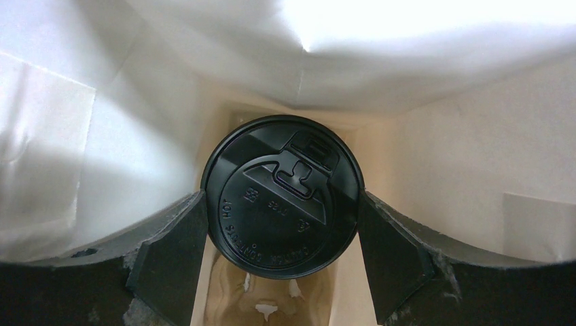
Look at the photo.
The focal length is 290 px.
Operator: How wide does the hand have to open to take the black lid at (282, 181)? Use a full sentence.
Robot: The black lid at (282, 181) is roughly 74 millimeters across.
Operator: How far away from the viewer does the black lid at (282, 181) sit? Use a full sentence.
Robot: Seen from the camera, the black lid at (282, 181) lies at a depth of 138 millimeters.
